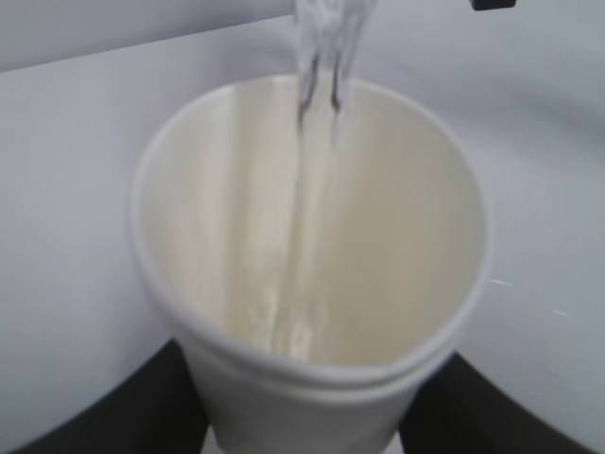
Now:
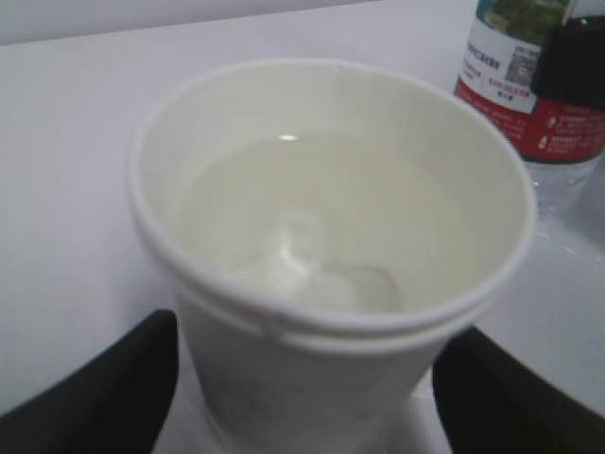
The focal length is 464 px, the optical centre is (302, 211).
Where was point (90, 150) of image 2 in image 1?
[48, 209]
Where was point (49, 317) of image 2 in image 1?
[27, 387]
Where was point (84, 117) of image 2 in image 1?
[39, 171]
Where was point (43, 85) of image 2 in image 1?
out of view
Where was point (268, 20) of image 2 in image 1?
[214, 44]
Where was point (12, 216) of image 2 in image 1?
out of view
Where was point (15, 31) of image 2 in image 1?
out of view
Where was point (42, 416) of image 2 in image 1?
on the gripper
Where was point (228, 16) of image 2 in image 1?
[174, 39]
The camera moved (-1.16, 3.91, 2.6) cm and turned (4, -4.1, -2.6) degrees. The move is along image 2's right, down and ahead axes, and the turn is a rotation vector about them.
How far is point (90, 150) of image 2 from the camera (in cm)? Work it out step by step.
Same point in image 1: (48, 209)
Lens distortion: small
With the camera's turn undone = (48, 209) rotated by (-4, 4.1, 2.6) degrees = (89, 231)
Shift in y = 231 − 150 = 81 px
Pixels from centre = 231 − 211 = 20 px
Depth = (focal length × move down − pixels from centre × move ahead) ÷ shift = (464 × 3.91 − 20 × 2.6) ÷ 81 = (1814.24 − 52) ÷ 81 = 1762.24 ÷ 81 = 21.8 cm
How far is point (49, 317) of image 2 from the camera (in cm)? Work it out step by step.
Same point in image 1: (27, 387)
Lens distortion: small
With the camera's turn undone = (27, 387) rotated by (-4, 4.1, 2.6) degrees = (55, 405)
Shift in y = 405 − 317 = 88 px
Pixels from centre = 405 − 211 = 194 px
Depth = (focal length × move down − pixels from centre × move ahead) ÷ shift = (464 × 3.91 − 194 × 2.6) ÷ 88 = (1814.24 − 504.4) ÷ 88 = 1309.84 ÷ 88 = 14.9 cm
